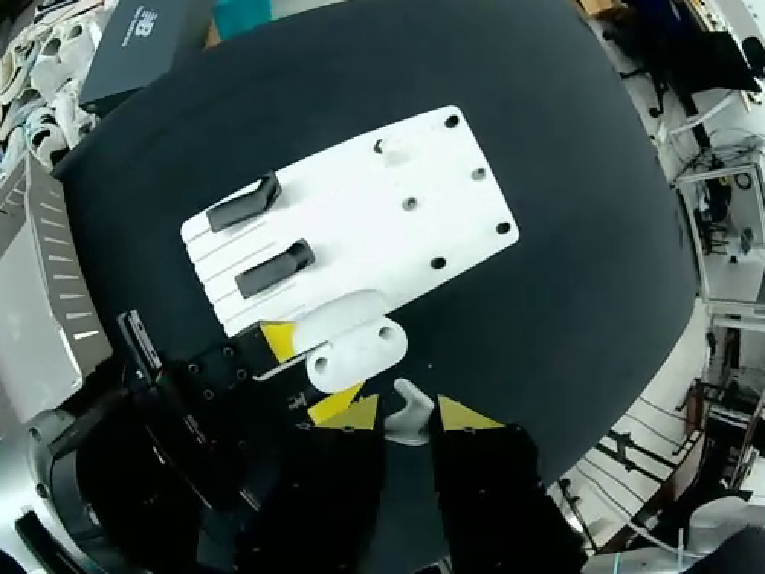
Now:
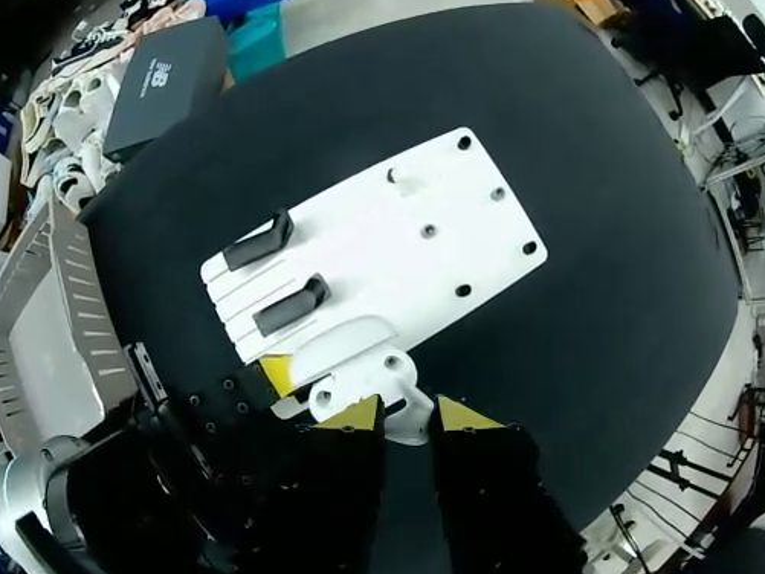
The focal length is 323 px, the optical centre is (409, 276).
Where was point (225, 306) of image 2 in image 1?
[204, 266]
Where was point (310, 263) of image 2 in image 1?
[293, 227]
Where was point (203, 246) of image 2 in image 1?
[185, 205]
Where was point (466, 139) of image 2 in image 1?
[454, 118]
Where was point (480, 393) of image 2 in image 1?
[449, 360]
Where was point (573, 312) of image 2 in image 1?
[538, 291]
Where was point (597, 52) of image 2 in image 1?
[589, 45]
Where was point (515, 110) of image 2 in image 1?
[503, 94]
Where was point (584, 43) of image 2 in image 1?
[577, 35]
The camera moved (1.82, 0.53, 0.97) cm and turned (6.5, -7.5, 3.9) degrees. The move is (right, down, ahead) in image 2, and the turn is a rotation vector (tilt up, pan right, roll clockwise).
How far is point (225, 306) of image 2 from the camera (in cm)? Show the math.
Same point in image 1: (204, 266)
Lens distortion: too large to triangulate
Estimated depth ≈ 25.3 cm
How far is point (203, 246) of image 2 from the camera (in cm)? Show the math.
Same point in image 1: (185, 205)
Lens distortion: too large to triangulate
Estimated depth ≈ 26.3 cm
